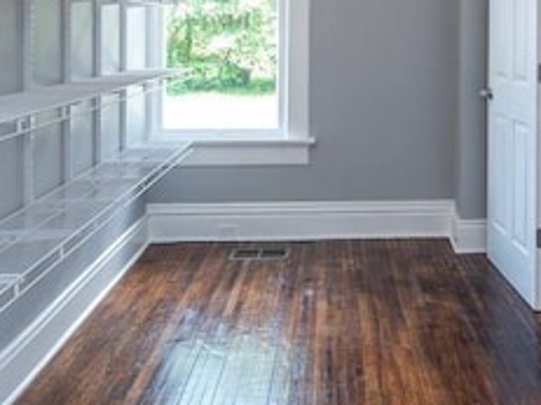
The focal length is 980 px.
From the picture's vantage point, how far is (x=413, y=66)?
5.57 meters

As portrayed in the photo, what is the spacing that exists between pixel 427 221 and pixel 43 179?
9.07ft

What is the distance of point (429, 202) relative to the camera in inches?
224

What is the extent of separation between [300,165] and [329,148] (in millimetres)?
186

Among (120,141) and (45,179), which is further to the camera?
(120,141)

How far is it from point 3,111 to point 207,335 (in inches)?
68.0

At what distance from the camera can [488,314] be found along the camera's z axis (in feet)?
13.7

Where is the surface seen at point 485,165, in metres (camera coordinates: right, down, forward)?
(1.15, -0.21, 5.31)

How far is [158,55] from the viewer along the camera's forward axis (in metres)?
5.52

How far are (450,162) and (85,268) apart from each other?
239 centimetres

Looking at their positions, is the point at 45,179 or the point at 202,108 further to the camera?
the point at 202,108

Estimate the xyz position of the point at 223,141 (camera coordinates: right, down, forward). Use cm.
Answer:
(-27, -35, 556)

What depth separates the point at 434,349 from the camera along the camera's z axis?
372 centimetres

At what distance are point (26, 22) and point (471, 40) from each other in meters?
2.81

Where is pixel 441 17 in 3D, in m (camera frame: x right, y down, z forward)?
(0.96, -1.05, 5.52)

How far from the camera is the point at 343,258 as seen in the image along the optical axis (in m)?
5.22

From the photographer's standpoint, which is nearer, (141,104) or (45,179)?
(45,179)

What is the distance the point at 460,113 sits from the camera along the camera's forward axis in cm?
537

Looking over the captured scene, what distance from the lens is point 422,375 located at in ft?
11.3

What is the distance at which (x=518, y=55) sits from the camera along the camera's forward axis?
14.7 ft

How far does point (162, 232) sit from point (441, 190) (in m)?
1.61
